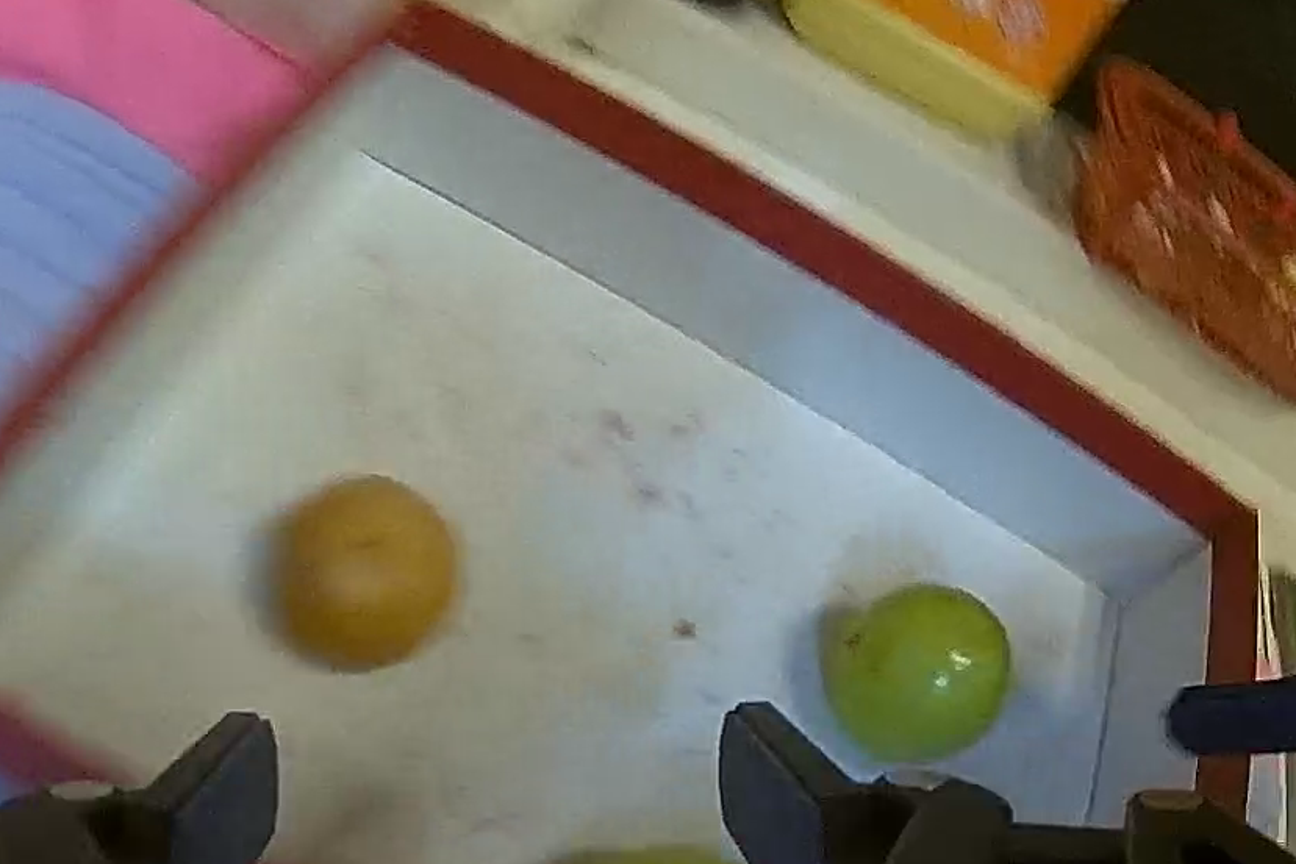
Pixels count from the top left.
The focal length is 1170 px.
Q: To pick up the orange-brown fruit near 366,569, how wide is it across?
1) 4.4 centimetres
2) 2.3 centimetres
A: 1) 4.4 centimetres
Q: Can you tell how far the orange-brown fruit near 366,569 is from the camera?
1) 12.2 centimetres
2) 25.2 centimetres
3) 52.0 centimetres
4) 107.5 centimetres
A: 2) 25.2 centimetres
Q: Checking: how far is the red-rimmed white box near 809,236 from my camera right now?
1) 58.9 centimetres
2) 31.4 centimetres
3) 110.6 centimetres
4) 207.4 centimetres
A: 2) 31.4 centimetres
